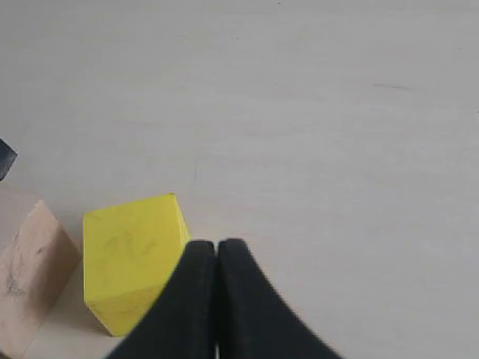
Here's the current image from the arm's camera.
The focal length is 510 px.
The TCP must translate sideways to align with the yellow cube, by 0.044 meters to the left.
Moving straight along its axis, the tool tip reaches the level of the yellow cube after 0.168 meters.
